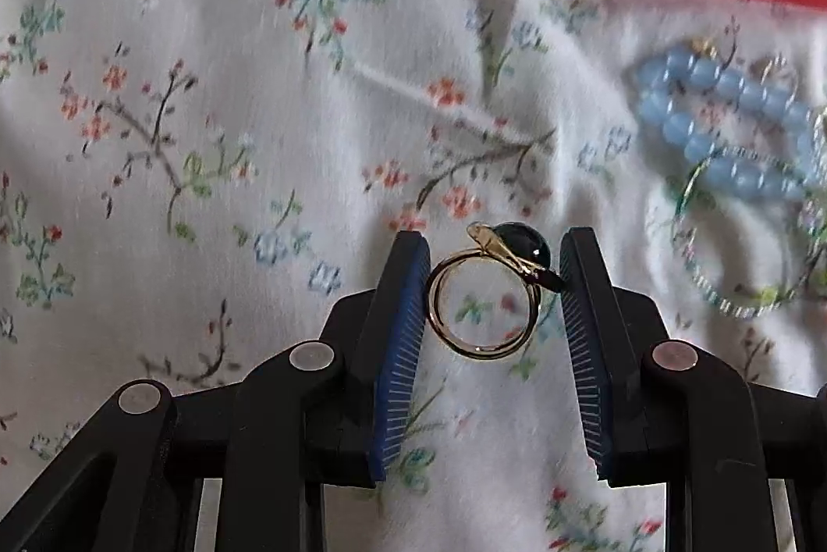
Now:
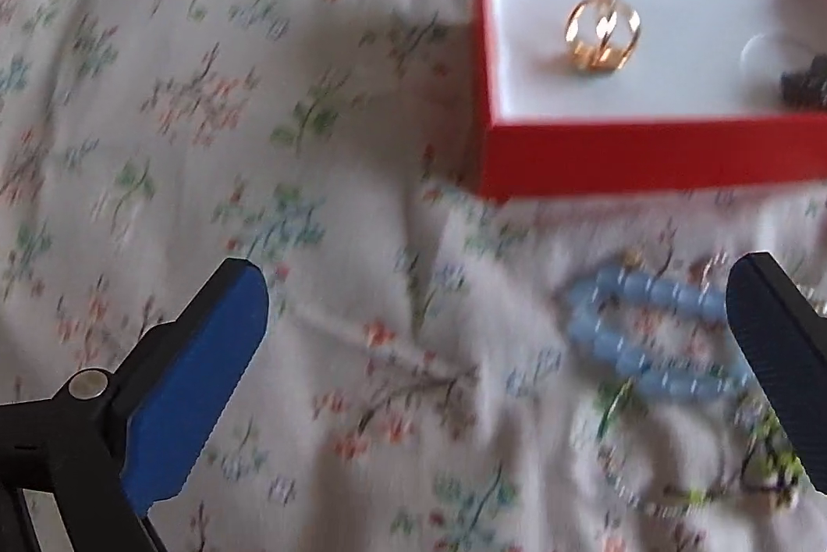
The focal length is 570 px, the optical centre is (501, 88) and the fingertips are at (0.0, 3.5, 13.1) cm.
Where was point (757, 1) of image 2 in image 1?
out of view
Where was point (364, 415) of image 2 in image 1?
[424, 188]
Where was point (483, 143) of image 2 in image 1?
out of view
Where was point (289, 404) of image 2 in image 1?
[338, 173]
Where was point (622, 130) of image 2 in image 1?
out of view
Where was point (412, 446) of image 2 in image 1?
[477, 223]
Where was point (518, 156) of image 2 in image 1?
out of view
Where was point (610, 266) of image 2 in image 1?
[679, 51]
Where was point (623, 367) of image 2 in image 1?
[692, 153]
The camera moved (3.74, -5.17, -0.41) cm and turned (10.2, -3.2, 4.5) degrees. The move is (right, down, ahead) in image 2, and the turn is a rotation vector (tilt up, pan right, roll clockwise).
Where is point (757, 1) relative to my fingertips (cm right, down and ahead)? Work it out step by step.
Match in image 1: out of view, so can't triangulate
Depth ≈ 24.6 cm
Right of the camera ≈ 12.0 cm
Down from the camera ≈ -4.1 cm
Offset = (right, down, depth) − fingertips = (12.0, -4.1, 24.6) − (0.0, 3.5, 13.1) = (12.0, -7.6, 11.5) cm
Would the fingertips close on that exact spot? no
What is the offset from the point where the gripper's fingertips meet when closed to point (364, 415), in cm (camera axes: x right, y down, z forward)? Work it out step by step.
Match in image 1: (424, 188)
Lens distortion: too large to triangulate
Depth ≈ 16.9 cm
Right of the camera ≈ -4.7 cm
Down from the camera ≈ 11.3 cm
Offset = (right, down, depth) − fingertips = (-4.7, 11.3, 16.9) − (0.0, 3.5, 13.1) = (-4.7, 7.8, 3.8) cm
Would the fingertips close on that exact spot? no
